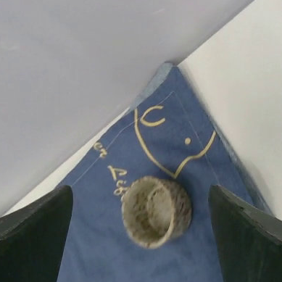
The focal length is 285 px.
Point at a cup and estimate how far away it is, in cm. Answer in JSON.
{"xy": [156, 212], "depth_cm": 32.0}
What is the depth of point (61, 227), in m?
0.13
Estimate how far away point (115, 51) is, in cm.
29.1
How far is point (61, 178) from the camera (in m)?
0.47
